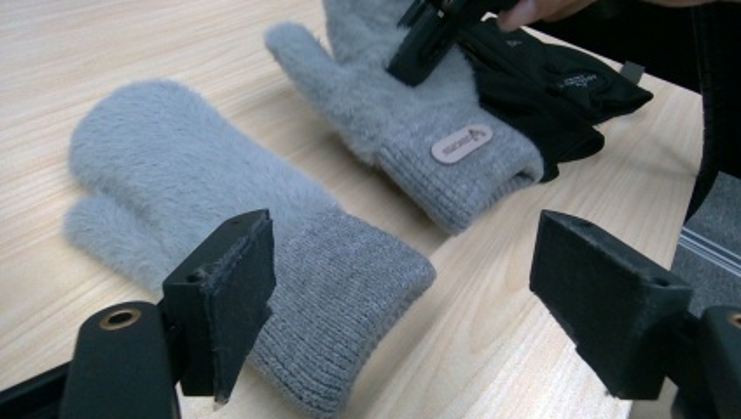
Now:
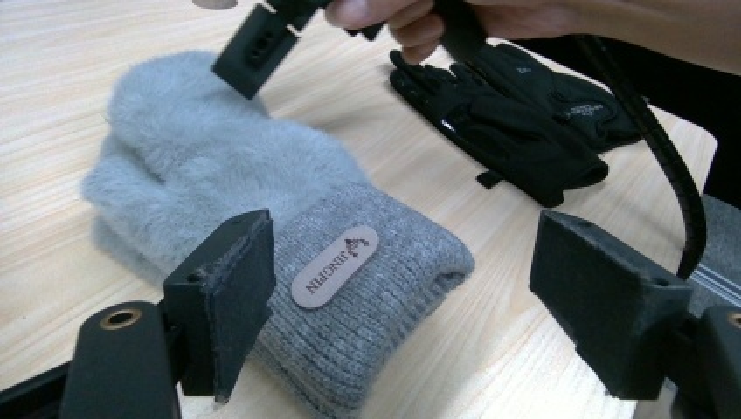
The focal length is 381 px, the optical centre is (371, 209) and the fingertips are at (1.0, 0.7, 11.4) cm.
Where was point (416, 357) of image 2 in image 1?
[409, 341]
